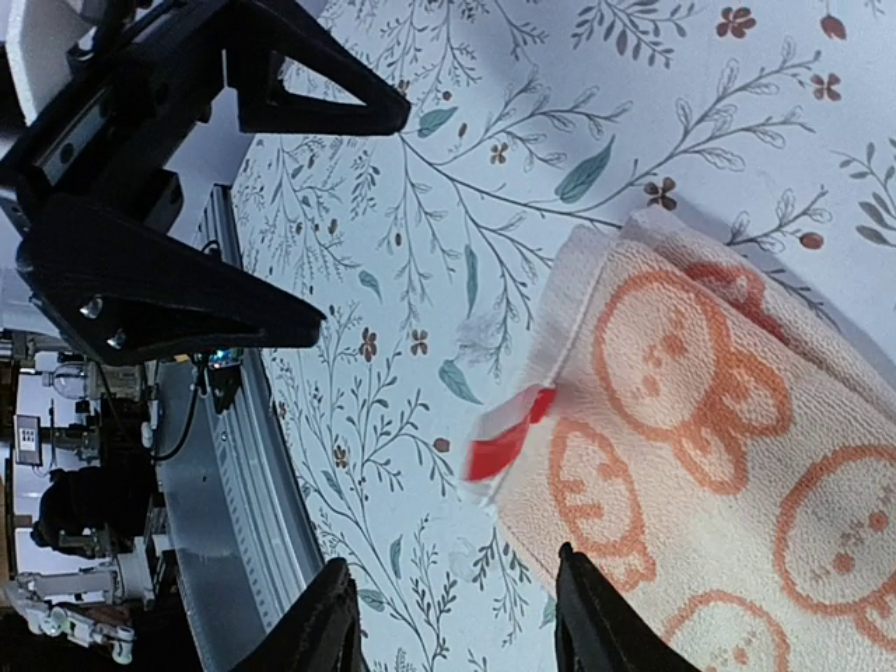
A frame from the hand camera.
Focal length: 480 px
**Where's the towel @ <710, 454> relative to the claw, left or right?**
right

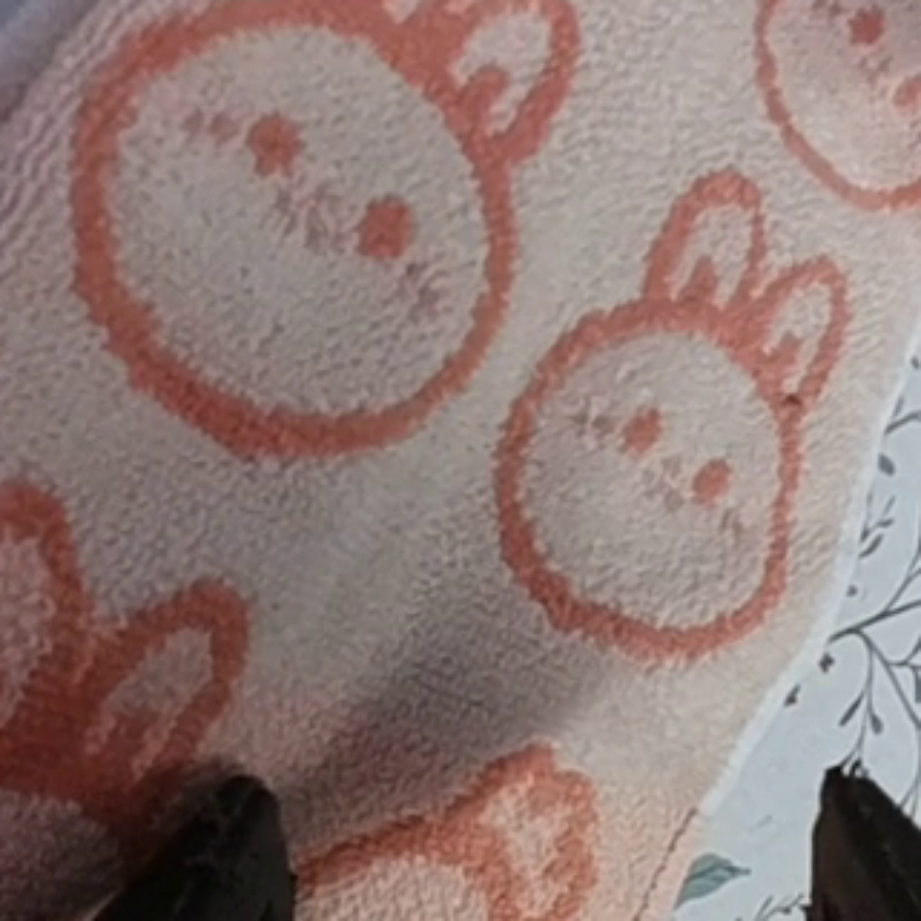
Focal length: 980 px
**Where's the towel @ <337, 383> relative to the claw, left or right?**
left

